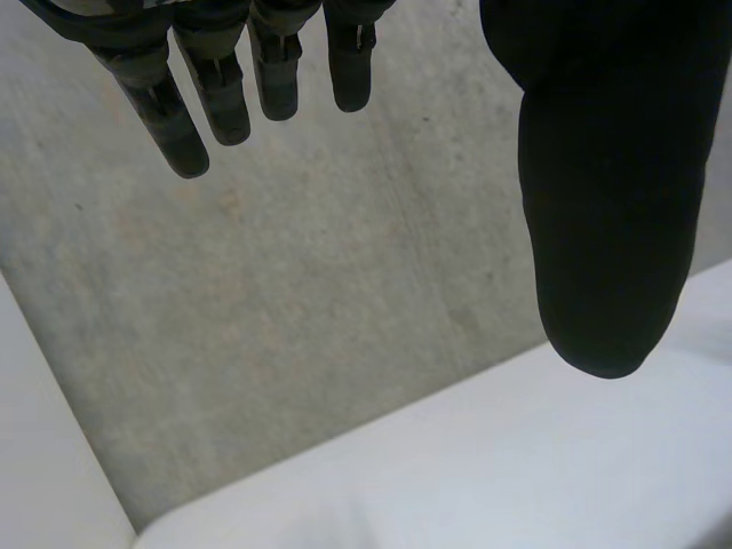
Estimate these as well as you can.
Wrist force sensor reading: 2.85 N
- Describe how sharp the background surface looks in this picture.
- Slightly blurry and soft.
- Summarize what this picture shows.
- A dark robotic hand reaches in from the top over a bare, mottled grey surface bordered by smooth white surfaces.
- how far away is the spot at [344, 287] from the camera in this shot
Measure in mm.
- 708 millimeters
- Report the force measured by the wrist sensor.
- The wrist force sensor reads 2.85 N.
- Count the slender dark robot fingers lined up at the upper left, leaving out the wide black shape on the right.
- There are four slender fingers.
